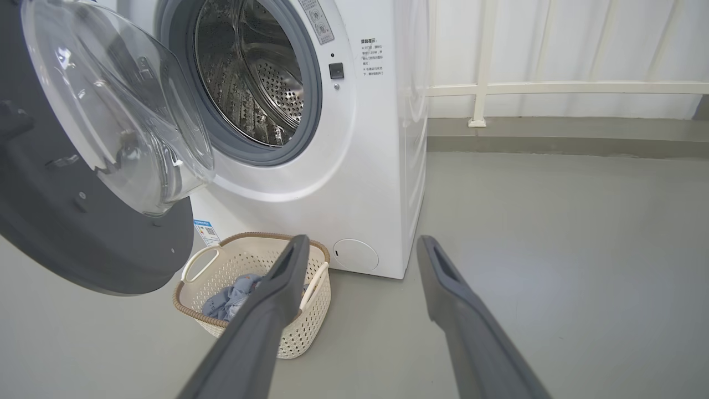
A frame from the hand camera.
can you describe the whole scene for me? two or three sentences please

a white front-loading washing machine stands on a smooth grey floor with its round door wide open, showing an empty-looking metal drum. a beige plastic basket with some bluish-grey fabric in it sits on the floor in front of the machine, and two dark gripper fingers reach in from the bottom of the view. a white railing runs along the back on a low ledge.

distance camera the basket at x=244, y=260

~65.1 centimetres

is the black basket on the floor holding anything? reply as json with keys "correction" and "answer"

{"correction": "the basket is beige with a brownish rim, not black", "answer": "yes, there's some bluish-grey fabric in it"}

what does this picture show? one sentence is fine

a gripper's view of an open white washing machine with a laundry basket holding bluish-grey fabric on the floor in front of it.

